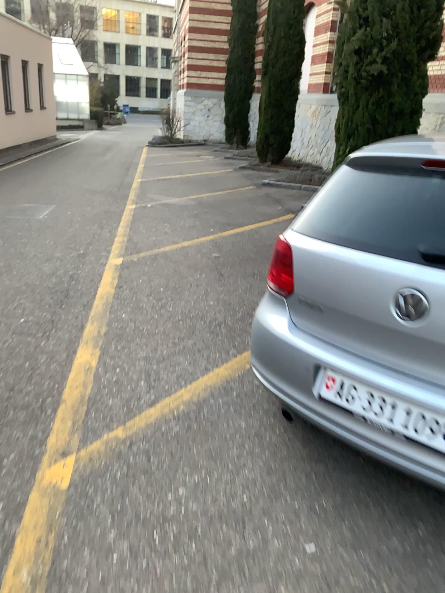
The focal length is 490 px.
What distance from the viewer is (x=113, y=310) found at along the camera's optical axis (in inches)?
150

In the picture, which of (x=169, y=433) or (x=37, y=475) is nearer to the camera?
(x=37, y=475)

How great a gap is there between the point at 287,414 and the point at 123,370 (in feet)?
3.36

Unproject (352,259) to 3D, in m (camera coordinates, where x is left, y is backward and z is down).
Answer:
(-0.48, -1.82, -0.11)

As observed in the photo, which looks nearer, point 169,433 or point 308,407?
point 308,407

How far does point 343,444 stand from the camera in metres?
2.38

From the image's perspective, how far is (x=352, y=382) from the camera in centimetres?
181

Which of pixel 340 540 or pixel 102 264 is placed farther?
pixel 102 264

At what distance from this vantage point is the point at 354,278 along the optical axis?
181 centimetres

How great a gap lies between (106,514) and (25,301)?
240 centimetres

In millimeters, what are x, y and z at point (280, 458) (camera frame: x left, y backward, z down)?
(-269, -2258, 772)

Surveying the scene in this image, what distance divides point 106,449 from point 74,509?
0.37 metres

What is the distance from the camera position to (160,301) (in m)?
4.02

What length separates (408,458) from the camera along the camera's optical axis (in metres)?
1.79

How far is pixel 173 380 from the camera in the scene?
2.88 meters

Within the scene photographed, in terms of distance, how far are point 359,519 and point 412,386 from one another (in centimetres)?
66

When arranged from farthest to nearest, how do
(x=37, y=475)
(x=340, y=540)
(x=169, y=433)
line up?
(x=169, y=433), (x=37, y=475), (x=340, y=540)

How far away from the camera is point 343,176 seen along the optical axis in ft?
6.95

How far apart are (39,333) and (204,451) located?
1652 millimetres

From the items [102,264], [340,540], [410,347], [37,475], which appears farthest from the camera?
[102,264]

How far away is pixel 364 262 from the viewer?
5.87ft

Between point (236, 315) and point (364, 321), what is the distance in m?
1.94

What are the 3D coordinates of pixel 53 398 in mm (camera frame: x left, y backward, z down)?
(904, -2650, 583)
